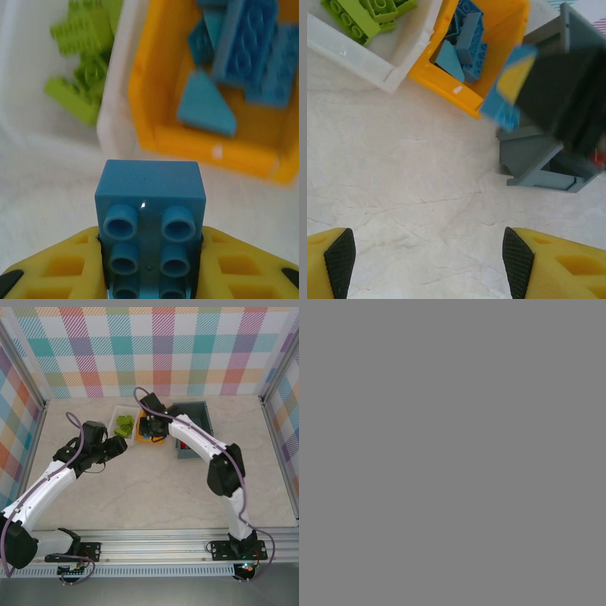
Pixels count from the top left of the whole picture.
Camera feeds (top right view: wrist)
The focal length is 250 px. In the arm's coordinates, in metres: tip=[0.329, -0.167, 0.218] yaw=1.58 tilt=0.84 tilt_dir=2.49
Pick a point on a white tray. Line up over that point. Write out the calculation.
White tray: pixel (346, 49)
Spot straight below the gripper: (319, 209)
Offset right in the image ≈ 0.007 m
Offset up in the image ≈ 0.156 m
Image right, in the arm's axes = (cos(yaw), sin(yaw)) = (cos(1.58), sin(1.58)) = (-0.009, 1.000)
Image up, in the arm's axes = (-sin(yaw), cos(yaw)) = (-1.000, -0.009)
Move = offset right * image right + offset up * image up = 0.007 * (-0.009, 1.000) + 0.156 * (-1.000, -0.009) = (-0.156, 0.006) m
New position = tip + move = (0.329, -0.167) + (-0.156, 0.006) = (0.173, -0.161) m
Length of the move = sqrt((-0.156)^2 + 0.006^2) = 0.156 m
Lined up before moving (within 0.02 m)? 0.156 >= 0.02, so no
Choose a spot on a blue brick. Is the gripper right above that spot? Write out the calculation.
Blue brick: pixel (494, 103)
Spot straight below the gripper: (319, 209)
Offset right in the image ≈ 0.108 m
Offset up in the image ≈ 0.091 m
Image right, in the arm's axes = (cos(yaw), sin(yaw)) = (cos(1.58), sin(1.58)) = (-0.009, 1.000)
Image up, in the arm's axes = (-sin(yaw), cos(yaw)) = (-1.000, -0.009)
Move = offset right * image right + offset up * image up = 0.108 * (-0.009, 1.000) + 0.091 * (-1.000, -0.009) = (-0.092, 0.107) m
New position = tip + move = (0.329, -0.167) + (-0.092, 0.107) = (0.237, -0.060) m
Length of the move = sqrt((-0.092)^2 + 0.107^2) = 0.141 m
Lined up (within 0.02 m)? 0.141 >= 0.02, so no
